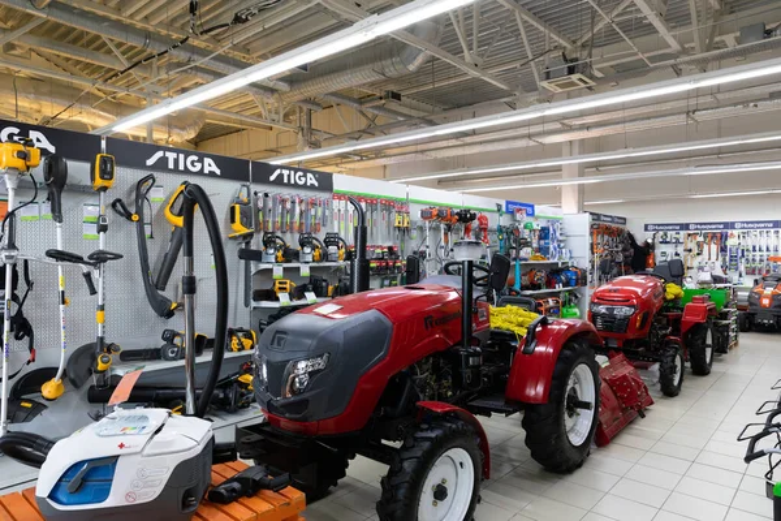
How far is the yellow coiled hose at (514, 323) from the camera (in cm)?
351.6
